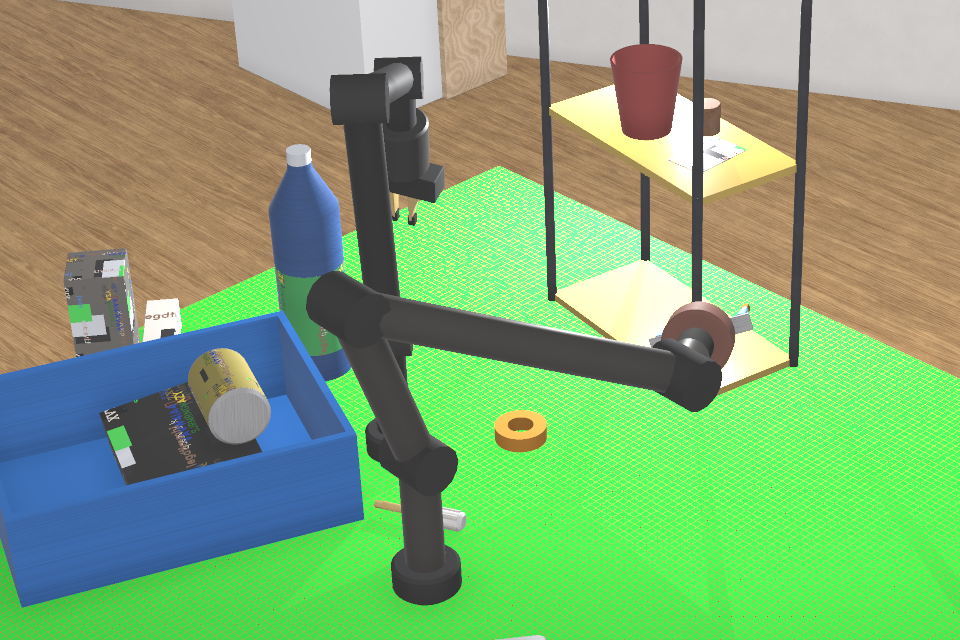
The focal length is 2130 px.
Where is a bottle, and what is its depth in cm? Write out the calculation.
Location: (306, 253)
Endpoints: (274, 266), (343, 259)
Span in pixels = √((343 - 274)² + (266 - 259)²) = 69 px
True span ≈ 8.6 cm
Depth = focal length · true span / span in pixels = 2130 · 8.6 / 69 = 265.5 cm
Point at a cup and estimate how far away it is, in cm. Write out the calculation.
Location: (646, 89)
Endpoints: (646, 44), (646, 139)
Span in pixels = 139 - 44 = 95 px
True span ≈ 12.2 cm
Depth = focal length · true span / span in pixels = 2130 · 12.2 / 95 = 273.5 cm
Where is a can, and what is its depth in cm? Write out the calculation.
Location: (229, 396)
Endpoints: (201, 410), (257, 382)
Span in pixels = √((257 - 201)² + (410 - 382)²) = 63 px
True span ≈ 7.2 cm
Depth = focal length · true span / span in pixels = 2130 · 7.2 / 63 = 243.4 cm
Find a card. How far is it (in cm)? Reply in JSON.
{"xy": [712, 154], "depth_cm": 259.2}
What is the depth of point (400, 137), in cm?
268.2
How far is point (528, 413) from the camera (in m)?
2.610
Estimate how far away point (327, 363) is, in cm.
271.7
